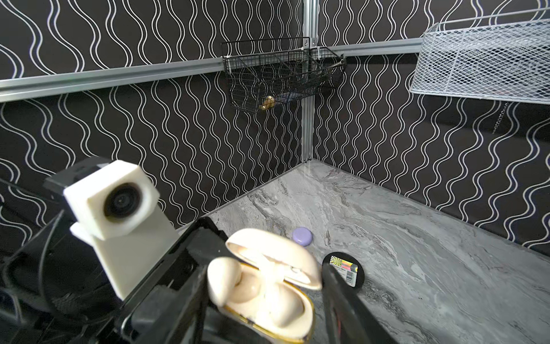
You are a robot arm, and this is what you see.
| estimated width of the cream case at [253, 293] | 4.7 cm |
